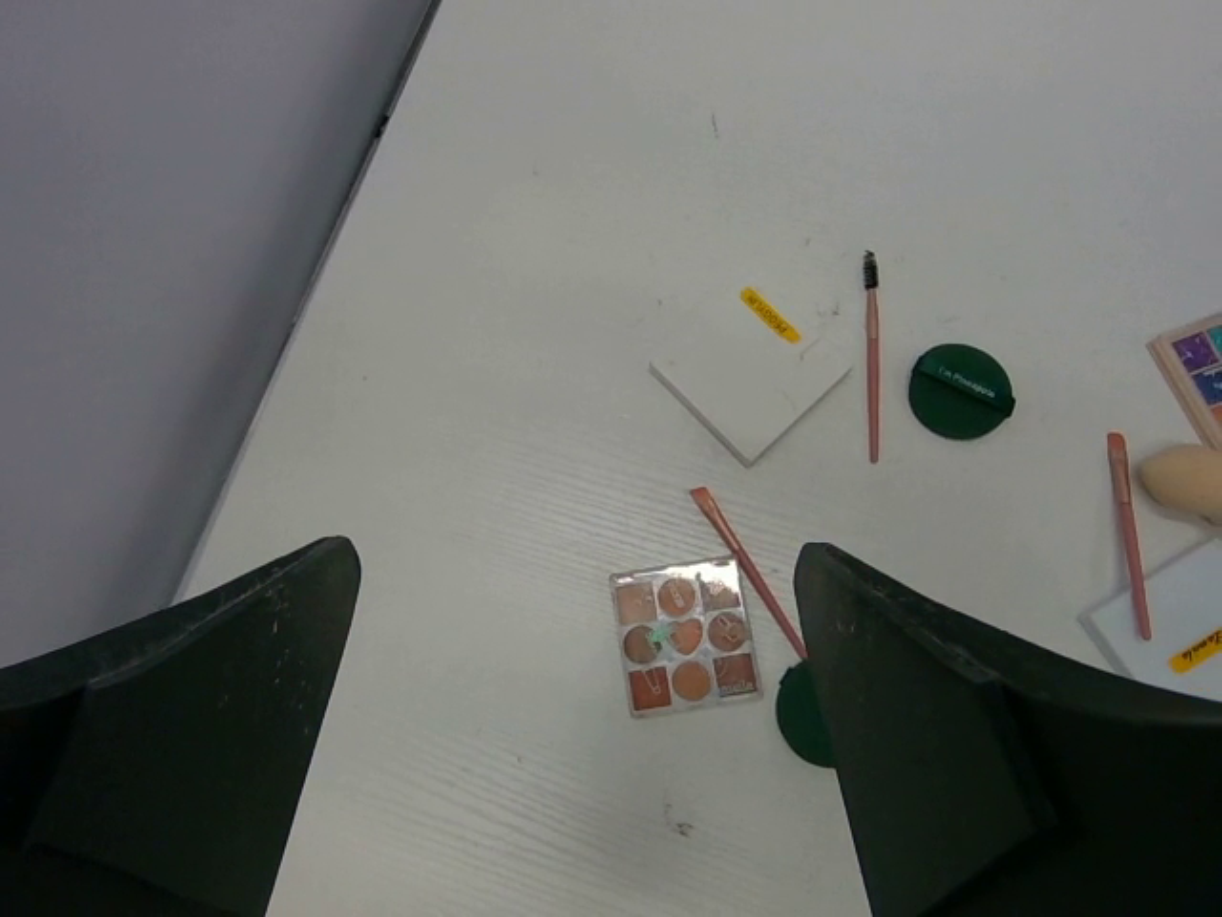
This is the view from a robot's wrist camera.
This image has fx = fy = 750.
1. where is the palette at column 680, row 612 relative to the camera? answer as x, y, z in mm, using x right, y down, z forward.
38, 70, 369
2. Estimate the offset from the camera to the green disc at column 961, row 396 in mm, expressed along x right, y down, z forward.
183, -38, 380
